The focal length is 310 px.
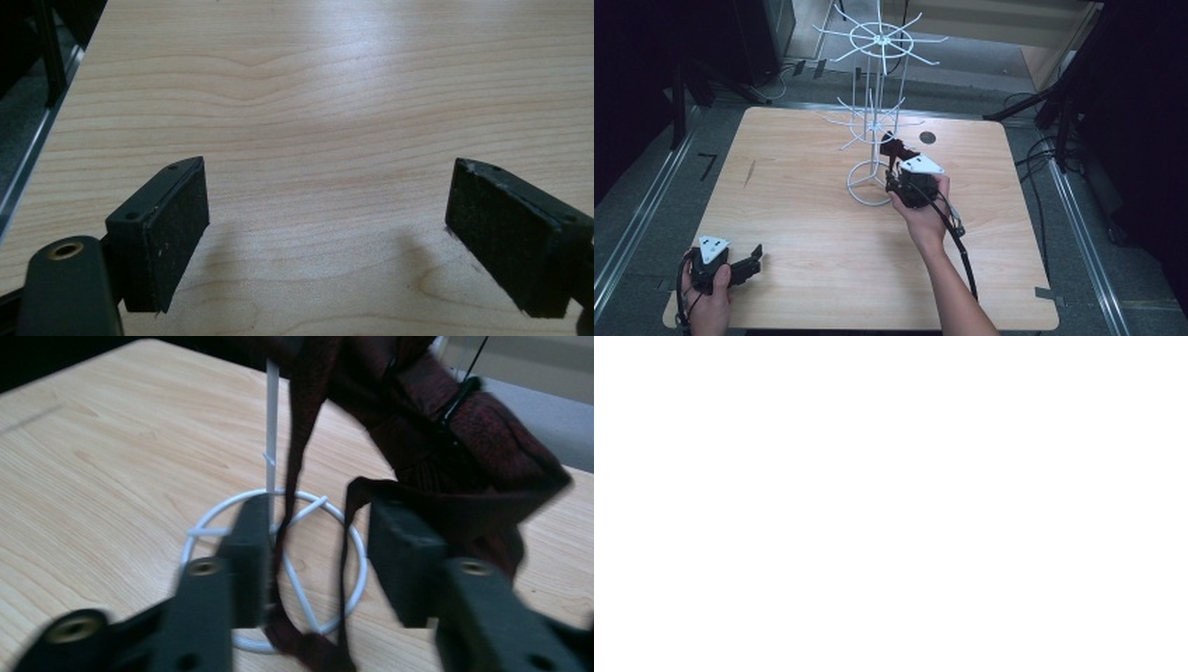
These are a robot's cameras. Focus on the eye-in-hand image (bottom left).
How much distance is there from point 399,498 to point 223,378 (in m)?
0.38

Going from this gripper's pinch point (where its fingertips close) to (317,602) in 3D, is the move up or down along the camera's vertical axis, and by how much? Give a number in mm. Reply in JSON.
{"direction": "down", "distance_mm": 61}

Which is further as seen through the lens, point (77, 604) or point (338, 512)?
point (338, 512)

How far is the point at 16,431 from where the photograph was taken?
317 millimetres

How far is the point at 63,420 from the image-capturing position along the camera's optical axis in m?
0.33

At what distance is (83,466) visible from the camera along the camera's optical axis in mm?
286

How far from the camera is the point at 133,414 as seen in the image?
34.7cm

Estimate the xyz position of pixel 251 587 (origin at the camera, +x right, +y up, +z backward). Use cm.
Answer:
(-1.1, -2.1, -7.6)

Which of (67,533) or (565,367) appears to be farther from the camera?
(565,367)

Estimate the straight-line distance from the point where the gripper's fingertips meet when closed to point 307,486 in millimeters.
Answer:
170

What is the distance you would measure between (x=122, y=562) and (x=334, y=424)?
0.25 meters

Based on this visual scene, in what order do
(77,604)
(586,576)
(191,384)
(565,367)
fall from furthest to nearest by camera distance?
(565,367), (191,384), (586,576), (77,604)

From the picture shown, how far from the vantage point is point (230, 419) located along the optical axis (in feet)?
1.15

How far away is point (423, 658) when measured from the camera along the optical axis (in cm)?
18.7

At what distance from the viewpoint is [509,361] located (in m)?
1.14

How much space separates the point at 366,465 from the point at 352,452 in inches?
0.88

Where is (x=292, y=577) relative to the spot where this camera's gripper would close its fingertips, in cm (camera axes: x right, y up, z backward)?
(-1.2, -4.4, -9.7)

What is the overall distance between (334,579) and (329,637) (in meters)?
0.04

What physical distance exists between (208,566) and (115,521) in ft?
0.71

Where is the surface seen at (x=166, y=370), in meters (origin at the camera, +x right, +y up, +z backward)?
(-0.182, 0.186, -0.422)

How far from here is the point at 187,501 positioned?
263 mm

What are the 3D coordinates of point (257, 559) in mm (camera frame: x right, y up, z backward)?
(-10, -14, -74)

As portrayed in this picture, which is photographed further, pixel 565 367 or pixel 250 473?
pixel 565 367

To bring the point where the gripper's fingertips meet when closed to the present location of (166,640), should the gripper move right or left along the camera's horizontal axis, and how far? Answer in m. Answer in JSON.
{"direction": "left", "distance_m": 0.030}

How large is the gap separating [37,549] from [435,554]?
0.901 feet

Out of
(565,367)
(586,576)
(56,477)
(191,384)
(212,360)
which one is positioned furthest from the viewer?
(565,367)

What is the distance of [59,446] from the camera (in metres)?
0.30
